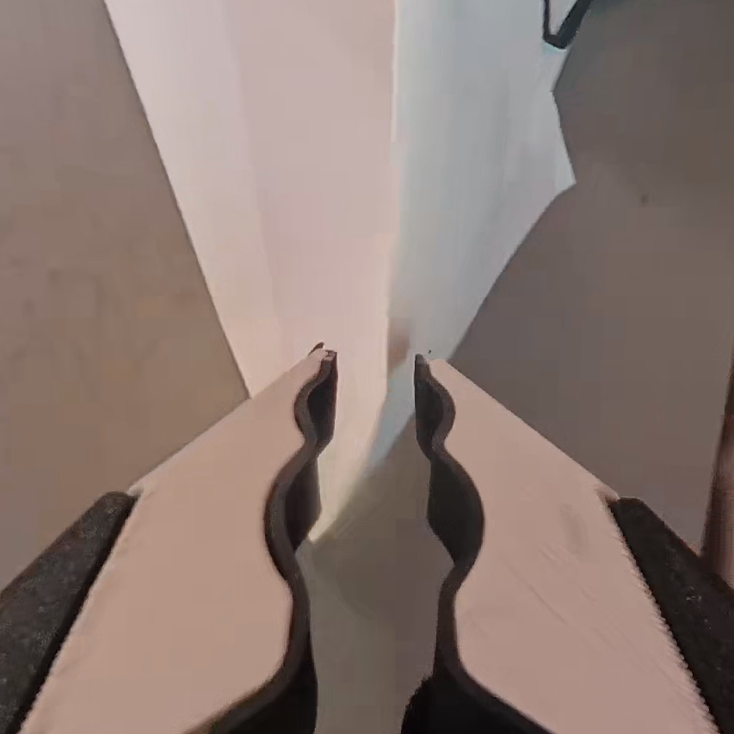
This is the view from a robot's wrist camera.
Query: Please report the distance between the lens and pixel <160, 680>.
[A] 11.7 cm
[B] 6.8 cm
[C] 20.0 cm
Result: B
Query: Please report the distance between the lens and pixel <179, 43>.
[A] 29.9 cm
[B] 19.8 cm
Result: B
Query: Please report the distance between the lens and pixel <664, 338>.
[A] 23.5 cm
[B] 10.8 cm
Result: A
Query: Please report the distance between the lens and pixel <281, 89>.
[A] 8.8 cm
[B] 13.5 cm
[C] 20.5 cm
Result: C
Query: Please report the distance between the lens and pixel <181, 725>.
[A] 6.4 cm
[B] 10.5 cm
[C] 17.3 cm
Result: A
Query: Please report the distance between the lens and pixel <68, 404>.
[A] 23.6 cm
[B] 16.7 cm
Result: B
